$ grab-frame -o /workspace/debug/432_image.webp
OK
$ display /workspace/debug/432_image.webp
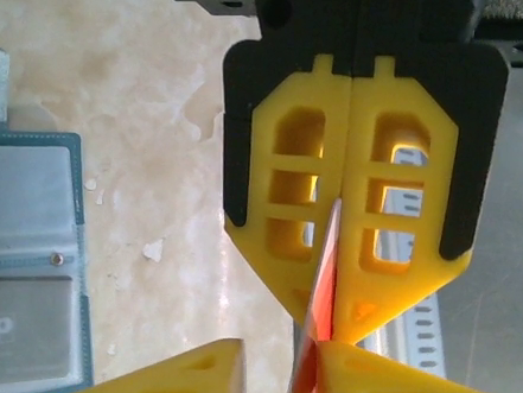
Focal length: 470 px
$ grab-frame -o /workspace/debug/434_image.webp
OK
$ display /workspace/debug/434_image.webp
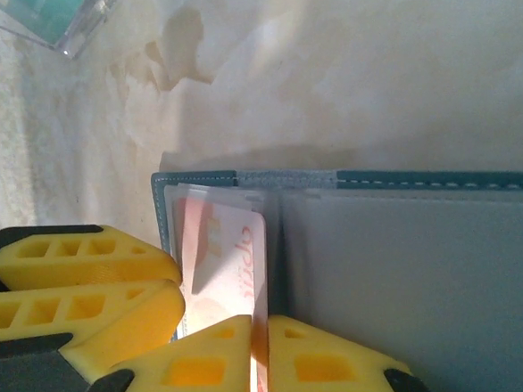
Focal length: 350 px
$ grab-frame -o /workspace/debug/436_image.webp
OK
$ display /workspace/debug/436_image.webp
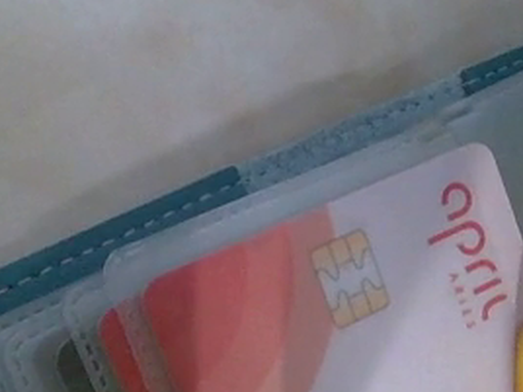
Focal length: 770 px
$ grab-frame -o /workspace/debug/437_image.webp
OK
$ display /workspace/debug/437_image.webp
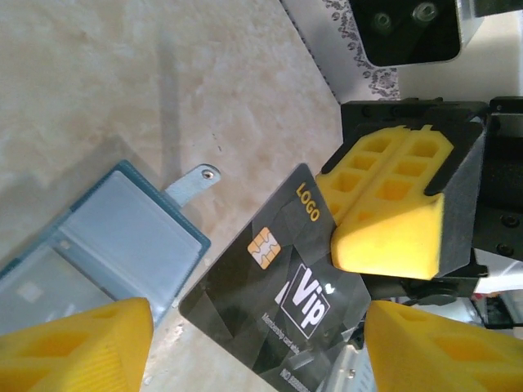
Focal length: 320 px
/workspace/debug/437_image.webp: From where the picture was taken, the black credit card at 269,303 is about 9.7 centimeters away.
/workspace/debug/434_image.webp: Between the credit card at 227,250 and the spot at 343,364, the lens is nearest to the spot at 343,364.
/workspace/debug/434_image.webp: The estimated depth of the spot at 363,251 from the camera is 8.5 centimeters.
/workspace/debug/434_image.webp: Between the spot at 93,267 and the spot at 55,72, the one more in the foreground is the spot at 93,267.
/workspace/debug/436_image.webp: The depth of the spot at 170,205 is 10.5 centimeters.
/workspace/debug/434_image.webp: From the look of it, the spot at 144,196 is 16.9 centimeters from the camera.
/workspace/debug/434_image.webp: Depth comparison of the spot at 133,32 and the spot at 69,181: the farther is the spot at 69,181.
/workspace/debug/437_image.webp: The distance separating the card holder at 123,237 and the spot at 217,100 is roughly 19.2 centimeters.
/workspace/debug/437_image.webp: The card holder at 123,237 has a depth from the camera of 23.4 centimeters.
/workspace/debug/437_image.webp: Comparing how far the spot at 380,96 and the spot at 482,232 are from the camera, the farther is the spot at 380,96.
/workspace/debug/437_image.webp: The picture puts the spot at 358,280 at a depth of 12.7 centimeters.
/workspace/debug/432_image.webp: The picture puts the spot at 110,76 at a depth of 32.2 centimeters.
